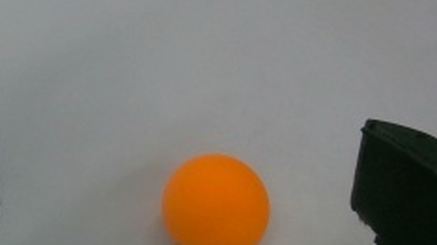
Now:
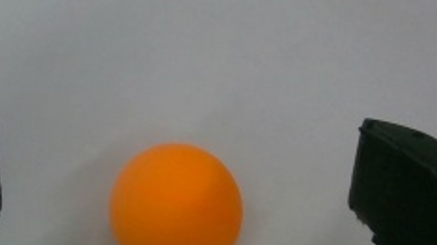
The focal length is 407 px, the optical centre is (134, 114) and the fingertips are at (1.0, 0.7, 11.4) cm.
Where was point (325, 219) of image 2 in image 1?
[339, 220]
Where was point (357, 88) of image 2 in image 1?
[367, 111]
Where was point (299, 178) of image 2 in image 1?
[316, 185]
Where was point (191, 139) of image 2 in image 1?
[223, 150]
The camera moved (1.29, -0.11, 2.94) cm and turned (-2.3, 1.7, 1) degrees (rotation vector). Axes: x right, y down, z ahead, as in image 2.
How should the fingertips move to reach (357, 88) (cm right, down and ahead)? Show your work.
Match in image 1: (367, 111)
Lens distortion: small
With the camera's turn undone = (367, 111) rotated by (2.3, -1.7, -1) degrees = (351, 91)
Parallax in x = 351 - 357 = -6 px, too small to triangulate
Depth ≈ 18.7 cm
Right of the camera = (x - centre x) · depth / focal length = (357 - 134) · 18.7 / 407 = 10.2 cm
Down from the camera = (y - centre y) · depth / focal length = (88 - 114) · 18.7 / 407 = -1.2 cm
From the fingertips = (right, down, depth) - fingertips = (10.2, -1.2, 18.7) - (1.0, 0.7, 11.4) = (9.2, -1.9, 7.3) cm
Between the fingers? no
